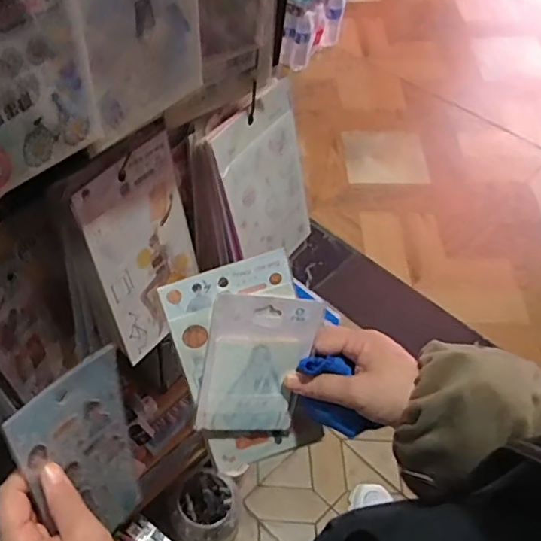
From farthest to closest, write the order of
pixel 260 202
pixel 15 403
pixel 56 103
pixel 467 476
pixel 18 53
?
pixel 260 202
pixel 15 403
pixel 467 476
pixel 56 103
pixel 18 53

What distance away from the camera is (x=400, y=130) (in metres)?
2.027

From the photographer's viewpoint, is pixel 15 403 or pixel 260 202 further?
pixel 260 202

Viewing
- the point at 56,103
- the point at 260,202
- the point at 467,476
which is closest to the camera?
the point at 56,103

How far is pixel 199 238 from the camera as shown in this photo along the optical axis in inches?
20.09

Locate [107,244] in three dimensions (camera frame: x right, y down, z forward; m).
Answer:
(-0.128, -0.020, 0.411)

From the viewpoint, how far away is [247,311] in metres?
0.429

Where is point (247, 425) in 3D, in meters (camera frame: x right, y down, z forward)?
(-0.022, 0.133, 0.461)

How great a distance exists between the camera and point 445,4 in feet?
7.871

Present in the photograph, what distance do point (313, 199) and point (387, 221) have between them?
228 mm

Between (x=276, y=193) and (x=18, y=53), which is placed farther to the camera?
(x=276, y=193)

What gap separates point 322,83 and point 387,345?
179.4cm

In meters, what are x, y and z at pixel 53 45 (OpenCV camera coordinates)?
(-0.117, -0.120, 0.285)

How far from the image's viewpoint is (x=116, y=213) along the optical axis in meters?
0.408

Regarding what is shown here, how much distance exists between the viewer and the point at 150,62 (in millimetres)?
353

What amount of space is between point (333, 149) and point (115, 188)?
5.209 ft

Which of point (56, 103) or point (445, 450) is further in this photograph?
point (445, 450)

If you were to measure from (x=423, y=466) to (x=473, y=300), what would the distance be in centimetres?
129.7

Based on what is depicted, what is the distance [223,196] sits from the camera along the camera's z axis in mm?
481

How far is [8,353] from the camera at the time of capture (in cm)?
41.1

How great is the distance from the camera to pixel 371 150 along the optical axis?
1.945 meters

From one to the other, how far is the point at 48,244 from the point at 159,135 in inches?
4.79

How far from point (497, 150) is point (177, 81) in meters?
1.791
